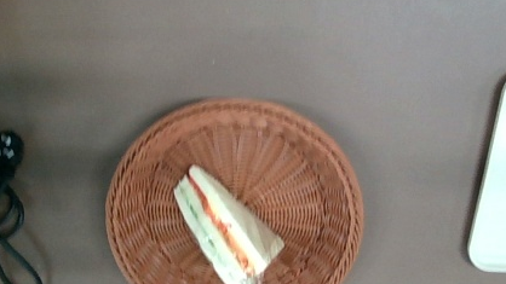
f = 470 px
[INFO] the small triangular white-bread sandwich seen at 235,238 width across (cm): 6.9
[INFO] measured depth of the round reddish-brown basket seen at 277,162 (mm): 555
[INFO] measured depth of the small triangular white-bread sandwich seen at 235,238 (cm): 49.2
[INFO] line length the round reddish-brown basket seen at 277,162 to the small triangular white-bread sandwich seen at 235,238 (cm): 11.1
